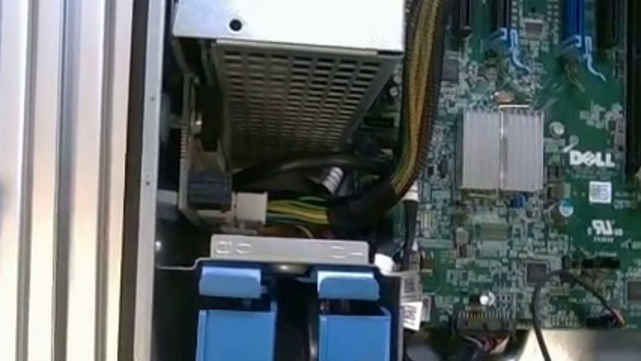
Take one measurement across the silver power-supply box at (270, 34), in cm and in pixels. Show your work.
True size: about 6.1 cm
Endpoints: (173, 34), (402, 34)
Apparent size = 402 - 173 = 229 px
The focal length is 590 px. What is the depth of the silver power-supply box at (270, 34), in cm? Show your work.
Depth = focal length * true size / apparent size = 590 * 6.1 / 229 = 15.7 cm
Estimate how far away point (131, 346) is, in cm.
14.5
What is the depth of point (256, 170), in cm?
22.2
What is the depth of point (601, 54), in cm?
31.9
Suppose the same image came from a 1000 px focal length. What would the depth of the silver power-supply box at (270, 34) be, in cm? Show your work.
Depth = focal length * true size / apparent size = 1000 * 6.1 / 229 = 26.6 cm
